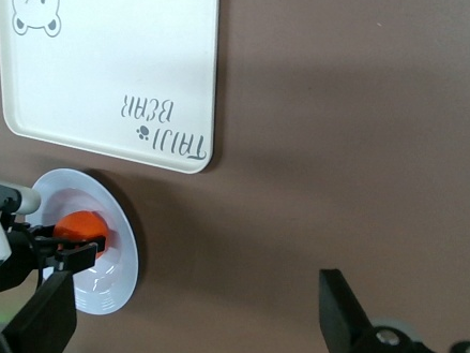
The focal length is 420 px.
Question: Work out how the tool tip must move in its own frame to touch the tray at (x=109, y=31).
Answer: 5.4 in to the left, 5.4 in up, 15.6 in forward

